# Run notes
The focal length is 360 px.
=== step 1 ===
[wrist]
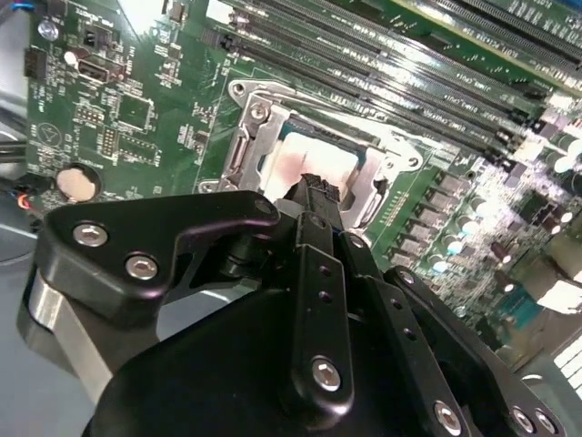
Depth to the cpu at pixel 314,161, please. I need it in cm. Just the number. 17.8
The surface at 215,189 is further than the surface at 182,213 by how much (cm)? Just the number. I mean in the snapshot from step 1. 10.7
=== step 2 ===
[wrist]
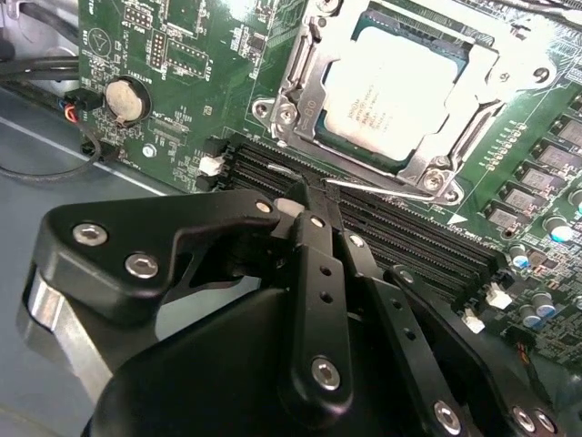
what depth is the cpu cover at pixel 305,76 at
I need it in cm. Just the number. 14.6
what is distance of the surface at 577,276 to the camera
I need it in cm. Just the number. 16.6
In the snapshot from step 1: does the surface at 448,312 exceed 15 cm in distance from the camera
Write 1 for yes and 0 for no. 0
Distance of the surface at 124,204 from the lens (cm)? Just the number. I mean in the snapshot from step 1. 8.1
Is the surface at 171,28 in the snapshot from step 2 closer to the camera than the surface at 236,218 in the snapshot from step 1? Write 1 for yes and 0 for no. 0
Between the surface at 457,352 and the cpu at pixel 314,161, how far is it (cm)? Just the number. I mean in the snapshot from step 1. 10.9
